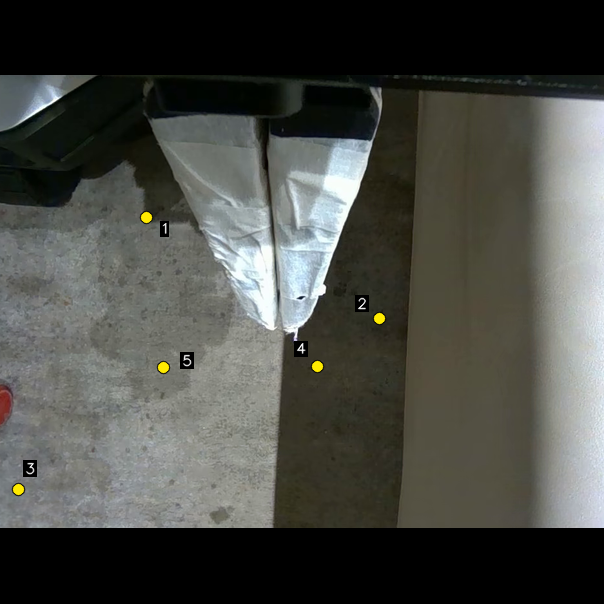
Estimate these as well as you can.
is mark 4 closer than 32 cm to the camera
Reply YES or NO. NO
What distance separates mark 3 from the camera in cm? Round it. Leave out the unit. 56
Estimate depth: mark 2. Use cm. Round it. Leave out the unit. 56
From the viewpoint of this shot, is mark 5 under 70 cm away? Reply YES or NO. YES
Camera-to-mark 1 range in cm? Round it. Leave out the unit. 57
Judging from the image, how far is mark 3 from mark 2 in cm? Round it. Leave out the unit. 52
